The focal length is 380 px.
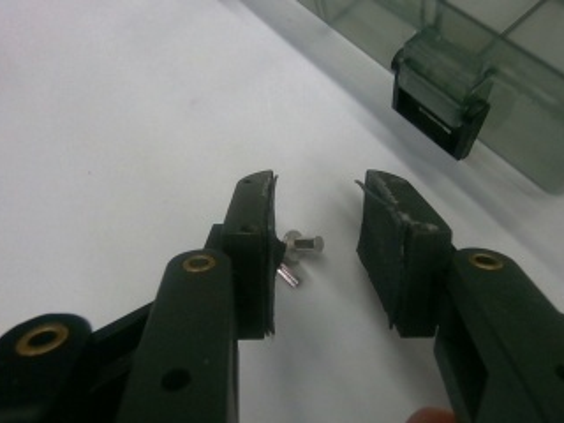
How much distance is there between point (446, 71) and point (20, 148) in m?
0.173

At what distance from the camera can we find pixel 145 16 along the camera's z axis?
0.554ft

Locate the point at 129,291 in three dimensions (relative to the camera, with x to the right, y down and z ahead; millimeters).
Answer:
(-52, 28, 133)

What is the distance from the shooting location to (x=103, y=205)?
0.146 m

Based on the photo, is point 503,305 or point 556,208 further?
point 556,208

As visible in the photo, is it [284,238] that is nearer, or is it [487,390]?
[487,390]

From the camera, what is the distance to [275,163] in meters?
0.129

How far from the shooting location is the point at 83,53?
174 mm

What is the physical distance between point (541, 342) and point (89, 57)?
0.192 metres

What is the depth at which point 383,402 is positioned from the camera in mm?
97

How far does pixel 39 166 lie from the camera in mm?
162

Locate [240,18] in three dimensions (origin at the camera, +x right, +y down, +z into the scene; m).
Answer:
(-0.016, -0.077, 0.152)

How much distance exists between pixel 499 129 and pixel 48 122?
173 millimetres

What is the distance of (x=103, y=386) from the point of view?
2.38 inches

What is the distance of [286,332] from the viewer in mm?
110

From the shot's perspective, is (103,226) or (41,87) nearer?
(103,226)

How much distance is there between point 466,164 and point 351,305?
5.3 cm
